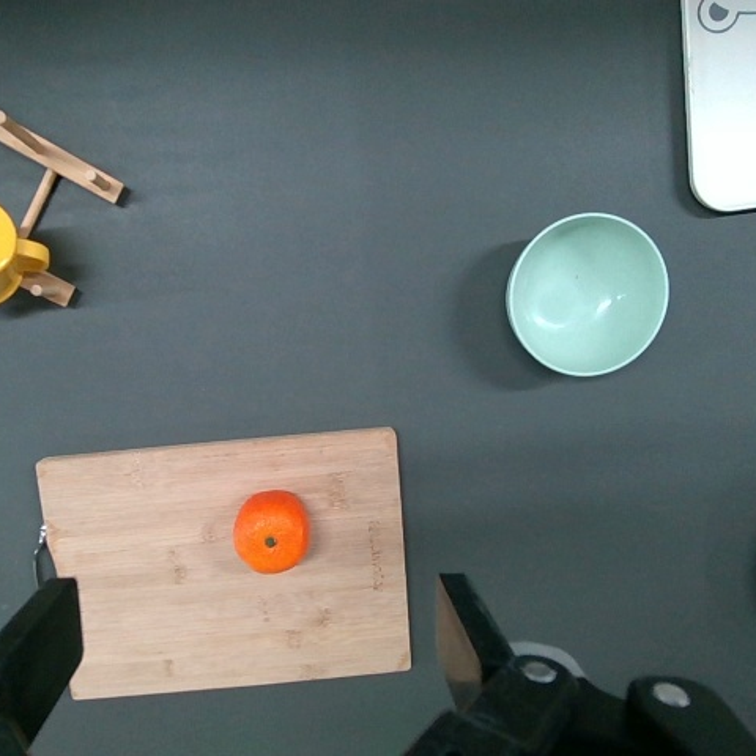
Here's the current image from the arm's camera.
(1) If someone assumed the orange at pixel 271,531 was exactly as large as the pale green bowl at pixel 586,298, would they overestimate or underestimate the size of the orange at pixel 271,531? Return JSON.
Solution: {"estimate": "overestimate"}
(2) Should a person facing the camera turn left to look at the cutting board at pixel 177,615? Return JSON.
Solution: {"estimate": "no"}
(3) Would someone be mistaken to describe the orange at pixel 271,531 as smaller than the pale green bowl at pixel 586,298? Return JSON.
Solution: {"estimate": "no"}
